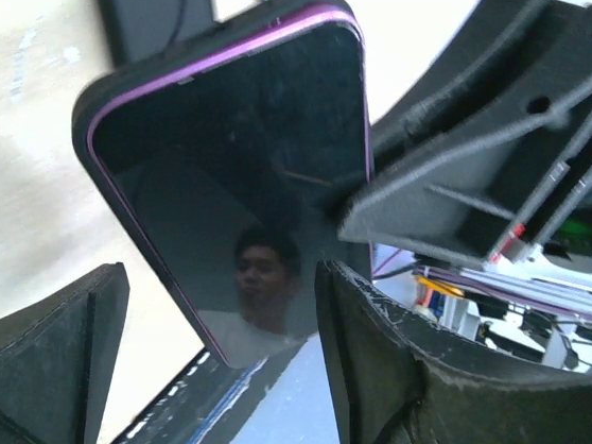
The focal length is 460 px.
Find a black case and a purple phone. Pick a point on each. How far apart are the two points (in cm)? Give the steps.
Black case: at (238, 29), depth ≈ 10.3 cm
Purple phone: at (228, 156), depth ≈ 12.1 cm
Offset across the image ≈ 2.7 cm
Depth offset = 12.1 − 10.3 = 1.8 cm
Distance = √(offset across the image² + depth offset²) = √(2.7² + 1.8²) = 3.2 cm
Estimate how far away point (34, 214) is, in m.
0.21
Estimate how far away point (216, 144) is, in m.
0.12
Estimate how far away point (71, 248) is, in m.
0.23
